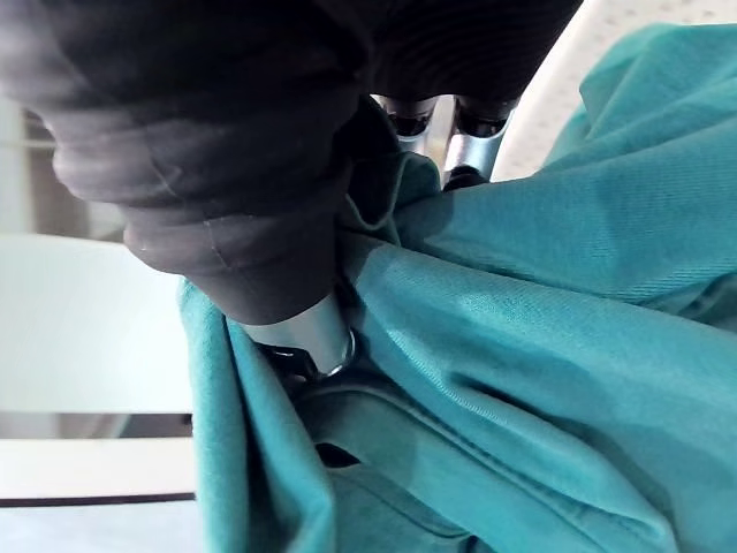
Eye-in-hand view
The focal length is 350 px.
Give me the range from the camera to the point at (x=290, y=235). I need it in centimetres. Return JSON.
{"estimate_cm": 6.8}
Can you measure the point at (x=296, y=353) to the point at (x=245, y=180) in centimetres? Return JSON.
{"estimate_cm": 3.9}
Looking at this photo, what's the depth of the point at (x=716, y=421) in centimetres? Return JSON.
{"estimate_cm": 7.5}
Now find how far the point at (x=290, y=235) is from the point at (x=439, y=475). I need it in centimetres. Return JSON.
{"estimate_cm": 7.7}
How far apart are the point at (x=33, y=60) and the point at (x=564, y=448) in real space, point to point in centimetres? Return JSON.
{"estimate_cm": 12.8}
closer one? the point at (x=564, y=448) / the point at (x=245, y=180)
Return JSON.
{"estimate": "point at (x=245, y=180)"}
